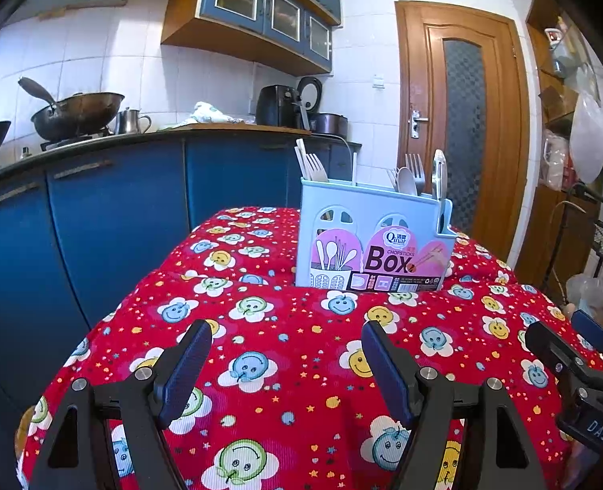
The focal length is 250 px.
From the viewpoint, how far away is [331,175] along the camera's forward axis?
132.6cm

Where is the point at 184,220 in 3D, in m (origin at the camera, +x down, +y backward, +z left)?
(-0.072, -0.640, 0.329)

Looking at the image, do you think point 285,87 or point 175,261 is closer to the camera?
point 175,261

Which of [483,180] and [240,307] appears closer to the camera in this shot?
[240,307]

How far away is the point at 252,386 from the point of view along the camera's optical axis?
0.465ft

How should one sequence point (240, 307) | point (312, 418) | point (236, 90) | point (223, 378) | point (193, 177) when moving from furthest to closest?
point (236, 90)
point (193, 177)
point (240, 307)
point (223, 378)
point (312, 418)

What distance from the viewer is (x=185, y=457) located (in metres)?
0.085

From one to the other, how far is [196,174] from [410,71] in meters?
1.417

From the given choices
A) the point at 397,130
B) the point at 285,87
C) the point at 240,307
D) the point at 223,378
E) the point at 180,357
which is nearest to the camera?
the point at 180,357

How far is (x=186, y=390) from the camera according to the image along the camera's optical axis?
0.235ft

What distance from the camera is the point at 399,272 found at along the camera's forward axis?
0.835ft

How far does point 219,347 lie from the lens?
0.173 meters

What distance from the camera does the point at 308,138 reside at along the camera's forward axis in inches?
40.73

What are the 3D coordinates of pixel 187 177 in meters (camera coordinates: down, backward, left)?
(-0.190, -0.613, 0.313)

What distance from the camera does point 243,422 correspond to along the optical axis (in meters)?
0.115

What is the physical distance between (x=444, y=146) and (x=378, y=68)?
66.0 centimetres

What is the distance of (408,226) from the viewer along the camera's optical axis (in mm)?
237

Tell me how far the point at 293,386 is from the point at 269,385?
1.6cm

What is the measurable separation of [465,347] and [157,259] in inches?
27.14

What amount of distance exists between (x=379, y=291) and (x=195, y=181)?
0.585m

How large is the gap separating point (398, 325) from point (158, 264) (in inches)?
24.51

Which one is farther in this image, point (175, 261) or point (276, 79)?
point (276, 79)

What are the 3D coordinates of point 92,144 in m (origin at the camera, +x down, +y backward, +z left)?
(-0.227, -0.353, 0.444)
